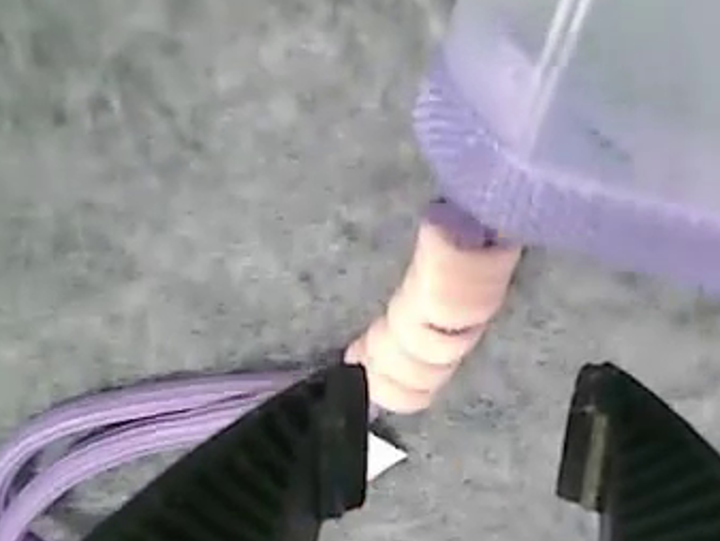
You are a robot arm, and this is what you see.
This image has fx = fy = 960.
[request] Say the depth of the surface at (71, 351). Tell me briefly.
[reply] Roughly 7 in.
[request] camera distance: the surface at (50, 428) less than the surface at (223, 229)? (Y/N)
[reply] N.
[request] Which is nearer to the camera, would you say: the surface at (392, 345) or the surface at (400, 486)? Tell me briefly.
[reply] The surface at (392, 345) is closest.
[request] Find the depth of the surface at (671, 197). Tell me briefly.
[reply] About 6 in.
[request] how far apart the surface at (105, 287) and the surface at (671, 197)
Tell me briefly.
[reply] About 4 in apart.
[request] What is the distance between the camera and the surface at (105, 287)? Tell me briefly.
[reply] The depth is 7 in.
